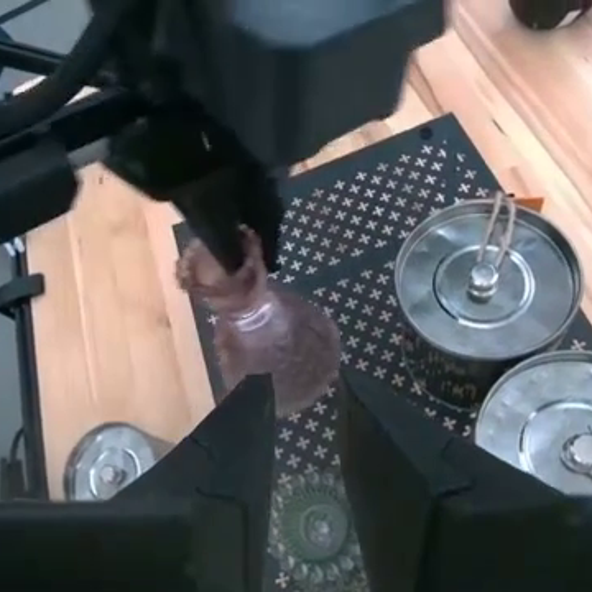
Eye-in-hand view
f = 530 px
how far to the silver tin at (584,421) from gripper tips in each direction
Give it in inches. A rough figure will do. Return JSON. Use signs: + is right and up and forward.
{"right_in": 4, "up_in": -2, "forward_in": 3}
